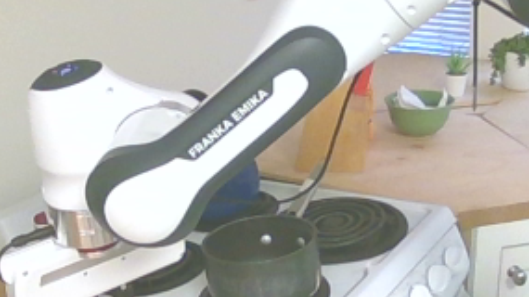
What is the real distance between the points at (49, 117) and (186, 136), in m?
0.156
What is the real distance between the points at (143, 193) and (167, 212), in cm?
2.6
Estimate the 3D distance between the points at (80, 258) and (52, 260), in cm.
3.2
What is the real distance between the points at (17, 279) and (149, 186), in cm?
21.9
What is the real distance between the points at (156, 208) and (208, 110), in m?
0.094
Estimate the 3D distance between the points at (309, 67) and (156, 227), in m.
0.185
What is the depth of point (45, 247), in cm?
75.7
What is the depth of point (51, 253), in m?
0.752
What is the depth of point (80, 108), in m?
0.675
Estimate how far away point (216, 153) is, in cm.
60.7
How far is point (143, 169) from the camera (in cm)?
61.0
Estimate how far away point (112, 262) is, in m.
0.801
